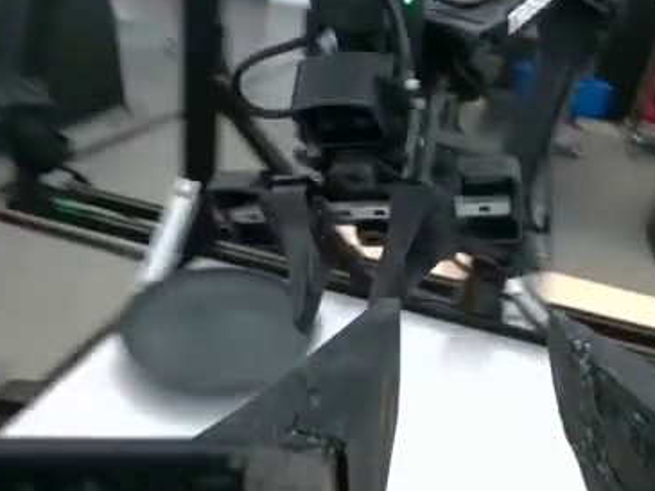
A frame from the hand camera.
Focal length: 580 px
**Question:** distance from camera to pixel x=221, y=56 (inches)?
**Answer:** about 24.8 inches

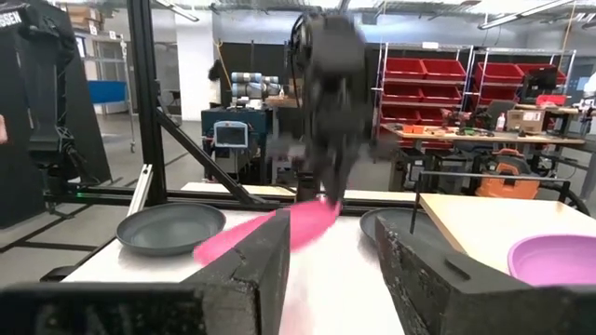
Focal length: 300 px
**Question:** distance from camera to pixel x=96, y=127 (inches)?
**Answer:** about 118.5 inches

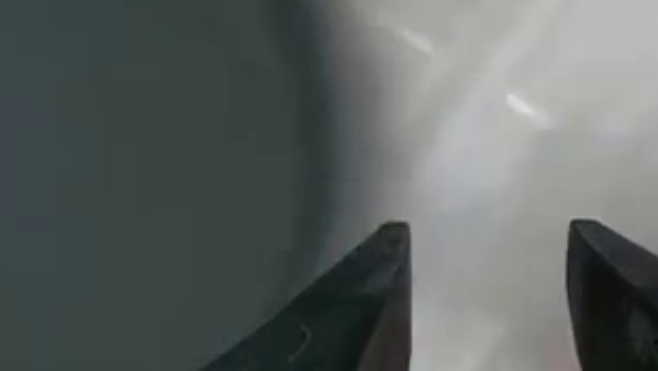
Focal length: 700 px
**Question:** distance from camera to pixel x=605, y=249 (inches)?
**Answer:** about 3.4 inches

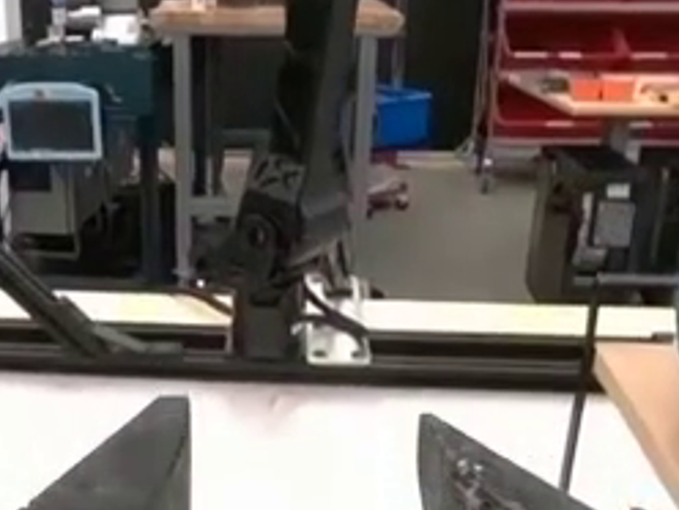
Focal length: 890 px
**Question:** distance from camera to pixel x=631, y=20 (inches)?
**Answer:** about 147.3 inches

